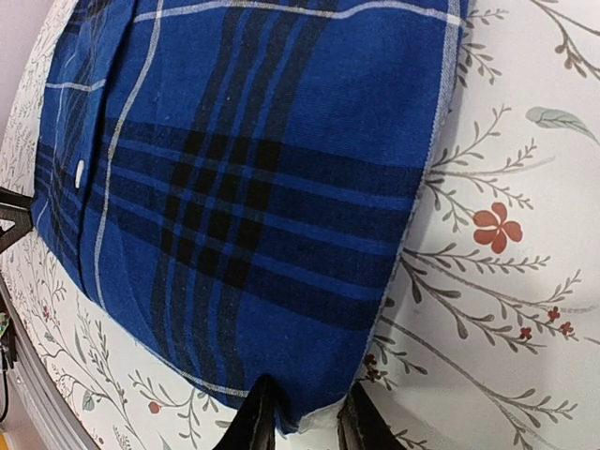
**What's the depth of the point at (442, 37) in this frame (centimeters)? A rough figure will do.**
7

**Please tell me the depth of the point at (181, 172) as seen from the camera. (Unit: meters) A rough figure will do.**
0.09

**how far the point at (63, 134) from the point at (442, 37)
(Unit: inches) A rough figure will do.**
7

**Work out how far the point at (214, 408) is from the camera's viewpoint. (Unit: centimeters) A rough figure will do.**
12

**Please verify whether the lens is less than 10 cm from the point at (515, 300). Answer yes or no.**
Yes

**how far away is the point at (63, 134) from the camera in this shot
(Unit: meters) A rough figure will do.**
0.14

